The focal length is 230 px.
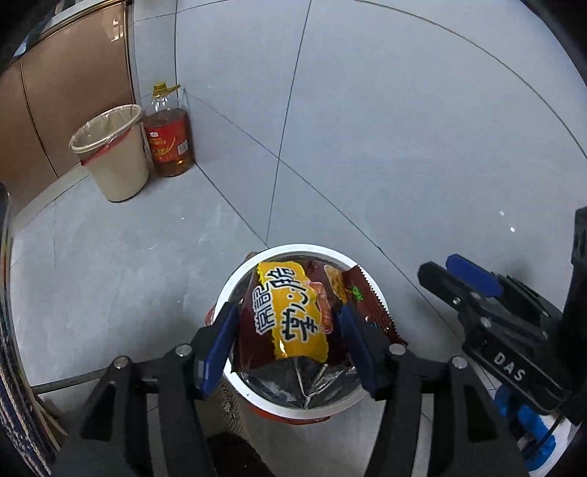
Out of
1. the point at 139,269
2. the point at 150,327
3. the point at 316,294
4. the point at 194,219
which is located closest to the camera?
the point at 316,294

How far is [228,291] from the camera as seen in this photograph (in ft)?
0.959

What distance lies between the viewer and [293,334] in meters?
0.093

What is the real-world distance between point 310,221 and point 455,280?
0.325 metres

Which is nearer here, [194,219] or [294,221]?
[294,221]

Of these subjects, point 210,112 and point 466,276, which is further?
point 210,112

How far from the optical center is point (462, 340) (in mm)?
259

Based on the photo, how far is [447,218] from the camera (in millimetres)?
209

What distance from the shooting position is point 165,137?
0.598 meters

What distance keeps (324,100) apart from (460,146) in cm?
18.2

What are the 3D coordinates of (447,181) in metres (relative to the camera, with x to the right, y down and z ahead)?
(0.165, -0.069, 0.189)

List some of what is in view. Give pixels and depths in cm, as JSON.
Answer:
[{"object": "round trash bin", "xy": [240, 279], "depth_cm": 30.5}, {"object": "grey tiled floor", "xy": [404, 147], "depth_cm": 20.9}]

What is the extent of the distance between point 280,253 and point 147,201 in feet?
2.016

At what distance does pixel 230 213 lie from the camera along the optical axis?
0.699 metres

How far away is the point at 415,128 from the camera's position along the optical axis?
0.607 feet

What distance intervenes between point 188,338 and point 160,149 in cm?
61.4

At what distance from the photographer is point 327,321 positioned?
10.4 centimetres

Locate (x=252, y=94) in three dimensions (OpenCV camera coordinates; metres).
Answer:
(-0.071, -0.285, 0.346)
